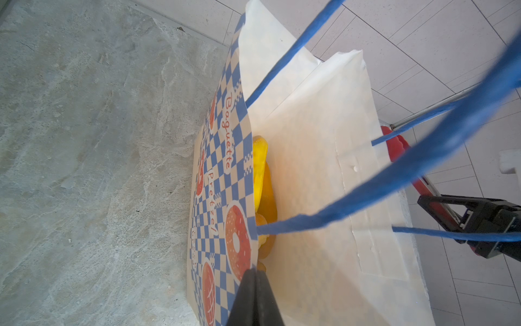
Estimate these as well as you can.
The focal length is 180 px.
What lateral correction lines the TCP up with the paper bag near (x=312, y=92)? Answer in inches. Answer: 3.0 to the right
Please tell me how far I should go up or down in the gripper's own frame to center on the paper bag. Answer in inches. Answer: 2.6 up
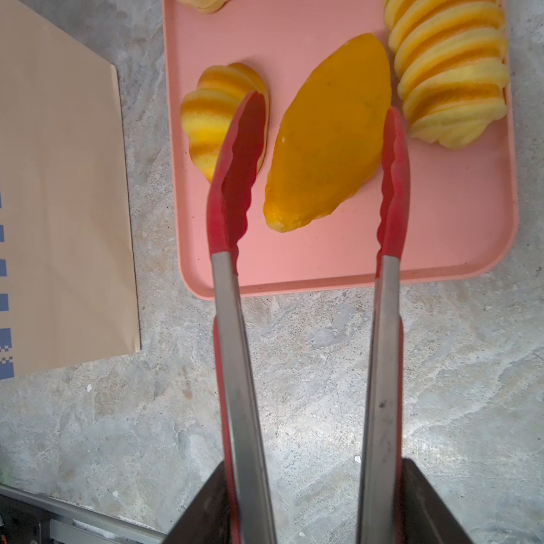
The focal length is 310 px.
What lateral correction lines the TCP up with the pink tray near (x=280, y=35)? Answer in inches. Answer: 1.0 to the left
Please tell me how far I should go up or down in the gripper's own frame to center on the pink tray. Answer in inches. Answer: 6.0 up
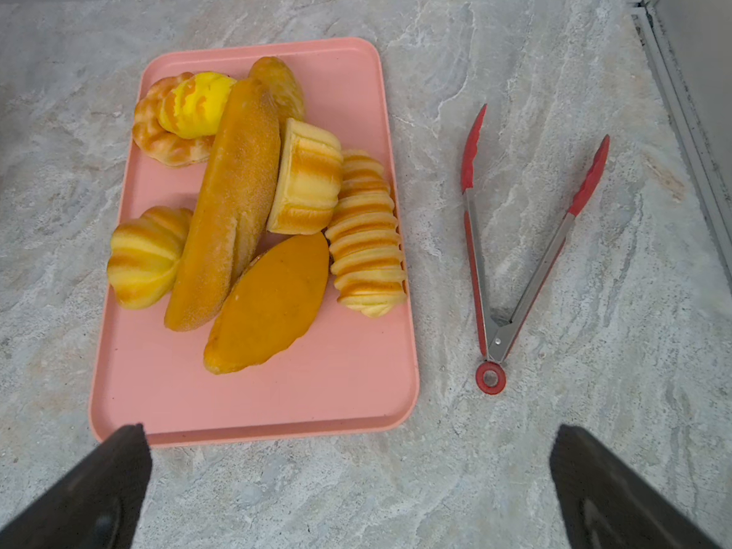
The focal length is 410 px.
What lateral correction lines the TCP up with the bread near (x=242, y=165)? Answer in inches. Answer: 2.9 to the left
